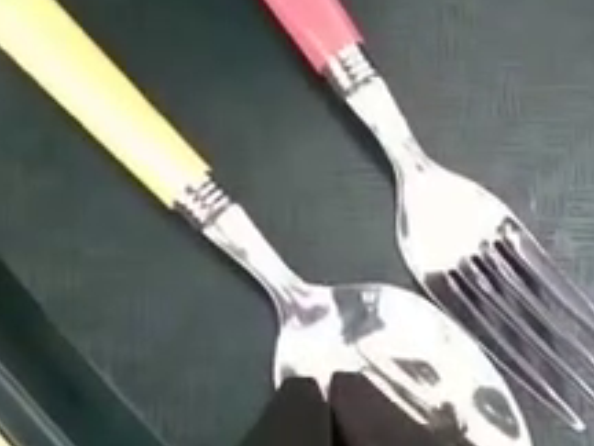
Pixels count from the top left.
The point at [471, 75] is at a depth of 220 mm.
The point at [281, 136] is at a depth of 216 mm.
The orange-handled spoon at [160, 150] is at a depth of 208 mm.
